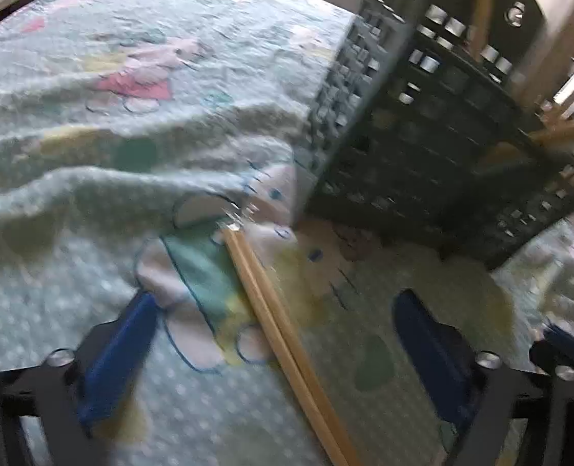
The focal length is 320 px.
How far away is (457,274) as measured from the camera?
185mm

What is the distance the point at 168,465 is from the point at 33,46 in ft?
0.91

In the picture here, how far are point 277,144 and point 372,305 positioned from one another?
0.11 meters

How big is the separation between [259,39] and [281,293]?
0.24 meters

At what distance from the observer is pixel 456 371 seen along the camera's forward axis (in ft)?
0.23

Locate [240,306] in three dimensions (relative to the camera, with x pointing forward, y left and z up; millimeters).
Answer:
(124, 18, -30)

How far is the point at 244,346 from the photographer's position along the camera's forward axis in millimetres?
116

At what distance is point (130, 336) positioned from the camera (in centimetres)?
8.8

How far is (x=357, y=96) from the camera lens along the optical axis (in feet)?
0.36

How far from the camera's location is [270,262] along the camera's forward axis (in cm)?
13.9

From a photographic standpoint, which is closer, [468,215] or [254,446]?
[254,446]

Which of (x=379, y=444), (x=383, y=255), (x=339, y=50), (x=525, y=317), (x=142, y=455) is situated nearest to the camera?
(x=142, y=455)

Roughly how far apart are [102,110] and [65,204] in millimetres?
70

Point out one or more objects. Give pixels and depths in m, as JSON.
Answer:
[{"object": "dark green lattice caddy", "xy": [417, 141], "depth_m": 0.117}]

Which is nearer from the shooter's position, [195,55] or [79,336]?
[79,336]

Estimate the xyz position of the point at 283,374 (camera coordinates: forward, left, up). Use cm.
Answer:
(11.5, 0.1, -5.6)

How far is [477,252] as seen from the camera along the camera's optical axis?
193 millimetres

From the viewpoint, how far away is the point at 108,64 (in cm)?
16.6
